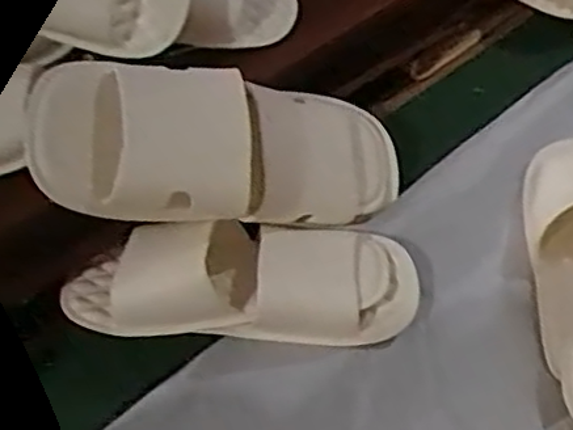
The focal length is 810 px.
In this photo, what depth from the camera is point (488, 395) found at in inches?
21.81

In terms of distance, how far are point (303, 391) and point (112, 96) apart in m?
0.249

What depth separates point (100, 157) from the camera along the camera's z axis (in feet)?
1.771

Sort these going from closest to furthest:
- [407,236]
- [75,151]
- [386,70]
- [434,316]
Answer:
[75,151], [434,316], [407,236], [386,70]

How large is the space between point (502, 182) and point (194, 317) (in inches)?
11.23

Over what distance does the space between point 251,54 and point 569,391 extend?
36.6cm

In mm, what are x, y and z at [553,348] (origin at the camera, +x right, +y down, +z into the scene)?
(187, 93, 558)

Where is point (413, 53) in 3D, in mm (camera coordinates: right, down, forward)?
(119, -152, 754)

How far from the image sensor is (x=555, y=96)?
71.2 cm

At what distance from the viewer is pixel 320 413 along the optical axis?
0.566 metres

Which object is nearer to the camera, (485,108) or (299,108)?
(299,108)

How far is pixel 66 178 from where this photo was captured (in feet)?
1.753

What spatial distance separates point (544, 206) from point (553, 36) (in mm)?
239

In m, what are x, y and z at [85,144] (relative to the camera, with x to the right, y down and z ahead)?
(-0.133, -0.047, 0.541)

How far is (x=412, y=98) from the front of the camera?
2.562ft

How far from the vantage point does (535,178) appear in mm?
665

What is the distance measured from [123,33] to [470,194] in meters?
0.310

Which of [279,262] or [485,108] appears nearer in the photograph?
[279,262]

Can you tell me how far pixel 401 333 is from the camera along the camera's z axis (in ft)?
1.950

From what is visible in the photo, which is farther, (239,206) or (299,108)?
(299,108)

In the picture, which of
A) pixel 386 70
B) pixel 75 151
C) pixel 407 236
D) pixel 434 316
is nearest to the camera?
pixel 75 151

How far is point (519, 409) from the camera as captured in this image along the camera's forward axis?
0.544 m

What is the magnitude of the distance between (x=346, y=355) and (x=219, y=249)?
128 millimetres
